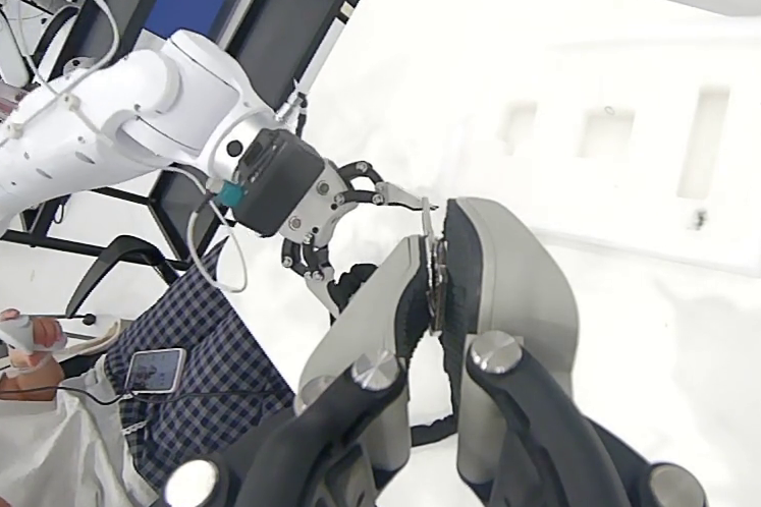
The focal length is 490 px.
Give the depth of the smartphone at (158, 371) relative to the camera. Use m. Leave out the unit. 0.830
